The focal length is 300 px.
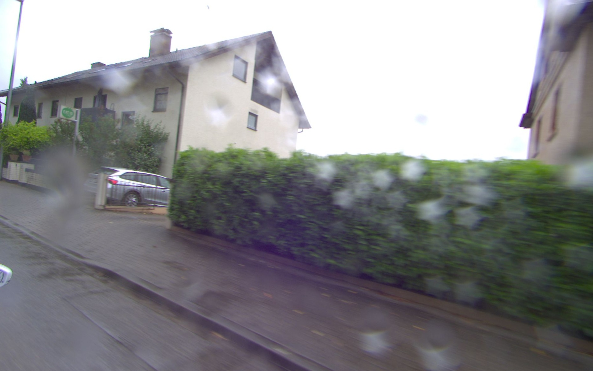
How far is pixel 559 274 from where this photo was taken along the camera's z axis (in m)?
3.56

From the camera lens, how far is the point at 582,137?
7.03m

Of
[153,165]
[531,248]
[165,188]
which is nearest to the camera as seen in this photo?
[531,248]

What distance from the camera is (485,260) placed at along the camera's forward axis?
12.8 feet

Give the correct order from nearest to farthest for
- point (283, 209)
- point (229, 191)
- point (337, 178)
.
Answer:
point (337, 178) → point (283, 209) → point (229, 191)

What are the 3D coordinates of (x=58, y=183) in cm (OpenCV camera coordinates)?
(-902, -38, 1147)

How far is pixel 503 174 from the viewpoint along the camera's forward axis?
4098 mm

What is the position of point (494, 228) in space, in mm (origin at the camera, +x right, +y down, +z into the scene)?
(2542, 424, 3938)

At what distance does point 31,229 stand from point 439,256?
7983mm

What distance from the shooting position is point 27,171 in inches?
535

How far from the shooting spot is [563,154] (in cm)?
817

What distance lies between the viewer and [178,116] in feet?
52.3

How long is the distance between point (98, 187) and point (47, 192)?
4.00 meters

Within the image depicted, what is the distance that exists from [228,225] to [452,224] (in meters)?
4.17

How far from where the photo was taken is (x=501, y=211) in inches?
154

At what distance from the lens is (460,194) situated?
419 cm

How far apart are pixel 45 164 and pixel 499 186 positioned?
64.8 feet

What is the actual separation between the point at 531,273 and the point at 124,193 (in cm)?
1165

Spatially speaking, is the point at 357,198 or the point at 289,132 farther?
the point at 289,132

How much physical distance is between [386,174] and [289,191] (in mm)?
1742

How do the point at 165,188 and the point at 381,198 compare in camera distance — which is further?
the point at 165,188

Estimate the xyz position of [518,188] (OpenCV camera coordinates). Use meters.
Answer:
(2.85, -0.06, 3.92)
